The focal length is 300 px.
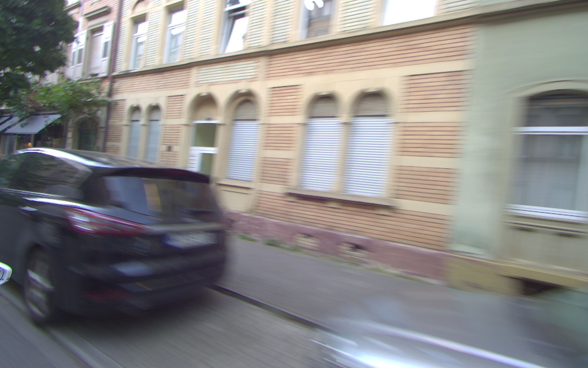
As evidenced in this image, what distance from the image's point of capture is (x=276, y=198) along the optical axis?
7.34 meters

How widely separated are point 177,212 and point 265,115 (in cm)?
496

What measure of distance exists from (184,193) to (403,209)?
399cm

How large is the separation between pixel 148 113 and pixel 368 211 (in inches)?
326

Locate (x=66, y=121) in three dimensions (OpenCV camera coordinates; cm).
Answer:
(-952, -284, 1256)

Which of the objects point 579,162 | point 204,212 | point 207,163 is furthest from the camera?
point 207,163

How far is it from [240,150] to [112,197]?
18.9 ft

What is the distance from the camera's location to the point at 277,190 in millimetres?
7335

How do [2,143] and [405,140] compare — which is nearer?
[405,140]

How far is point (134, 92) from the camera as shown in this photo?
35.2 ft

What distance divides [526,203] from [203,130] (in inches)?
338

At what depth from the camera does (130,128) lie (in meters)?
11.0

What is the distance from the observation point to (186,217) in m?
2.97

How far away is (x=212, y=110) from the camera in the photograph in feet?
29.3

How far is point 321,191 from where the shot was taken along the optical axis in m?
6.71

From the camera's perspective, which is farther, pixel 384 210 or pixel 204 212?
pixel 384 210

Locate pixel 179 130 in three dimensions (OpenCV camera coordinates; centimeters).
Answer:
(-356, -182, 932)

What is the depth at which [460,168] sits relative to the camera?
5.34m

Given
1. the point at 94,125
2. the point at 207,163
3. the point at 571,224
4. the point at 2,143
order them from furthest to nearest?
the point at 2,143 > the point at 94,125 > the point at 207,163 > the point at 571,224

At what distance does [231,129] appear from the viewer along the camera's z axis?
8.44 m

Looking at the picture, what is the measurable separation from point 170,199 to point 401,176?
4361 millimetres

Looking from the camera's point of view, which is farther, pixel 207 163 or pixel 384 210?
pixel 207 163

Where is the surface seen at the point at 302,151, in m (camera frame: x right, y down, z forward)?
(0.16, -0.93, 7.10)
